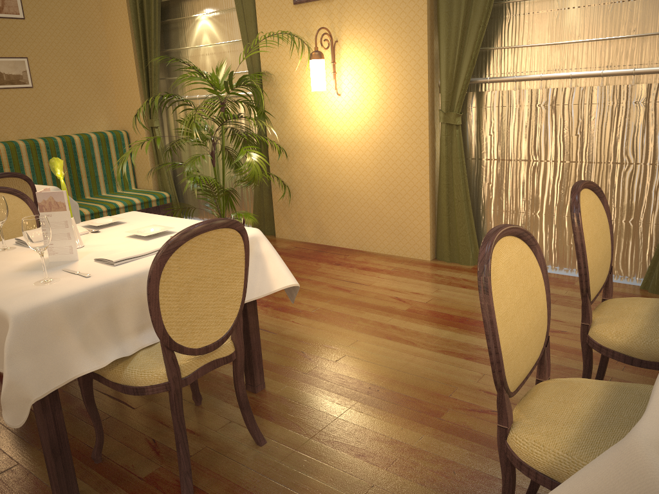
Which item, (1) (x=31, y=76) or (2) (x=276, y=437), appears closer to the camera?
(2) (x=276, y=437)

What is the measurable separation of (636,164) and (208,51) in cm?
407

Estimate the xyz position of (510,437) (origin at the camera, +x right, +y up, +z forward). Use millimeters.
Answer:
(470, -495, 1479)

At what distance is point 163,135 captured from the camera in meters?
6.43

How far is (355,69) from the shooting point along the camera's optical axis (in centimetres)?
443

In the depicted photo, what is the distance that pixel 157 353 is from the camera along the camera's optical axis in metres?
1.99

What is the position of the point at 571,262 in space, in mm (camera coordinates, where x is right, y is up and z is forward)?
(1676, -105, 3947)

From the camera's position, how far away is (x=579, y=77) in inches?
143

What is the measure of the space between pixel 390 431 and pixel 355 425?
0.15 m

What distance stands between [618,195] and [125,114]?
5143 mm

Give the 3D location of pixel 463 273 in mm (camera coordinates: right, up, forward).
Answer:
(963, -188, 4115)

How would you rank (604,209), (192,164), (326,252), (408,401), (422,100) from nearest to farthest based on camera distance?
(604,209), (408,401), (422,100), (192,164), (326,252)

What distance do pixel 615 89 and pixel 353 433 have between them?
2710 mm

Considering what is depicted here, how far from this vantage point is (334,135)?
472 cm

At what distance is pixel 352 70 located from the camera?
14.6ft

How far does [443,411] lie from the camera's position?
2.40 metres

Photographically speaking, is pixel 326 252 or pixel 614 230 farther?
pixel 326 252

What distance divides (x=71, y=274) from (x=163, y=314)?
46cm

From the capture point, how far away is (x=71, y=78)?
6077 mm

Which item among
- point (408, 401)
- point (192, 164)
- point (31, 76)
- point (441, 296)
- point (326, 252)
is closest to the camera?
point (408, 401)

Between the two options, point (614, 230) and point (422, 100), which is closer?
point (614, 230)

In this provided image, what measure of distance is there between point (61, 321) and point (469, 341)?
2023 mm

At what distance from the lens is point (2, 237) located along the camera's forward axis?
2.43 m
